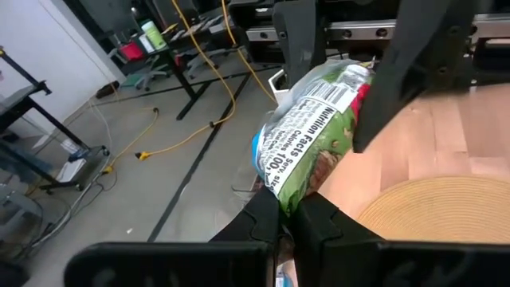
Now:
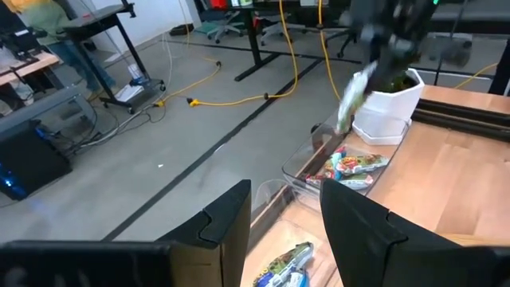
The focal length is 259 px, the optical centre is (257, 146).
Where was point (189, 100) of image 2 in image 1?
[138, 155]
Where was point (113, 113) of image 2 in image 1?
[60, 197]
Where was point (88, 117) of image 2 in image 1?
[32, 212]
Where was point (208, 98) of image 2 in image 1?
[156, 146]
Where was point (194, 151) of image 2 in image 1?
[159, 203]
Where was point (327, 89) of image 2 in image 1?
[264, 98]
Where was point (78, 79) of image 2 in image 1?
[7, 176]
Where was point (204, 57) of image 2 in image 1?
[139, 108]
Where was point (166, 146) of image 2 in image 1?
[129, 209]
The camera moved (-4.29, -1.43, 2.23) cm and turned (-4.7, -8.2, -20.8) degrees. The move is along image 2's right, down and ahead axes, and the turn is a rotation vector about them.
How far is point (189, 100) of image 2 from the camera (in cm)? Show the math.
Match in image 1: (138, 155)
Lens distortion: small
Corrected for the turn = (138, 155) rotated by (4.7, 8.2, 20.8) degrees = (187, 100)
Shift in x = 187 − 189 = -2 px, too small to triangulate
Depth ≈ 303.6 cm
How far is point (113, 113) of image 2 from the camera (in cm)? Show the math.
Match in image 1: (60, 197)
Lens distortion: small
Corrected for the turn = (60, 197) rotated by (4.7, 8.2, 20.8) degrees = (112, 112)
Shift in x = 112 − 113 = -1 px, too small to triangulate
Depth ≈ 319.7 cm
